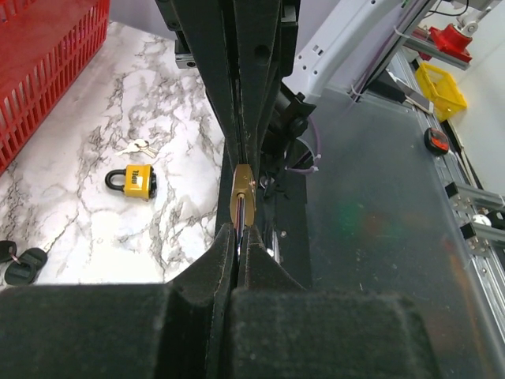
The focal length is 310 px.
How long do you think the padlock is? Give it in cm.
I'd say 7 cm.

7 cm of clearance, enough for the padlock? Reply YES or NO.
YES

how far away is the padlock from the camera in this shot
Give it in cm.
I'd estimate 44 cm.

